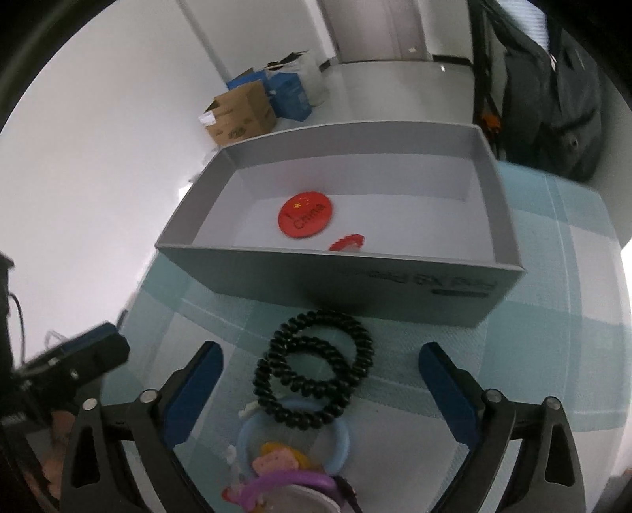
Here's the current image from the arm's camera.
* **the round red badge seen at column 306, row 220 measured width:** 4.2 centimeters
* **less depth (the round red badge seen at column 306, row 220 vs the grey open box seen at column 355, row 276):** The grey open box
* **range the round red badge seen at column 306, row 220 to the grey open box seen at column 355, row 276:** 9.4 centimeters
